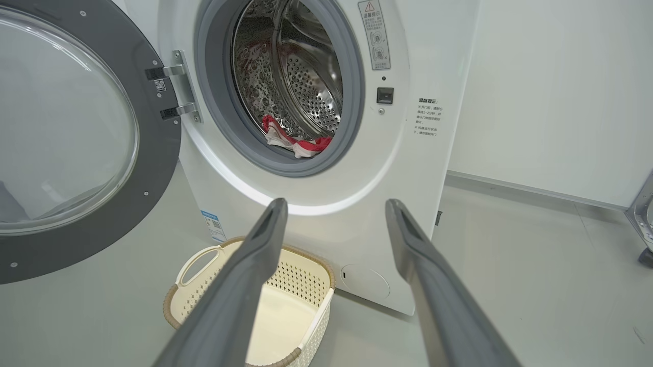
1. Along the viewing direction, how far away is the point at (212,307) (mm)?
63 millimetres
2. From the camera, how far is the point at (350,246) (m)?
0.487 metres
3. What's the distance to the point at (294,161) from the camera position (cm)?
49.6 centimetres
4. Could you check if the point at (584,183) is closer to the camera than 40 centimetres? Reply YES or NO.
NO
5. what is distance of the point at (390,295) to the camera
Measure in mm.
518 millimetres
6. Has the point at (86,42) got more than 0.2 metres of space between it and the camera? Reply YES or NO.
YES
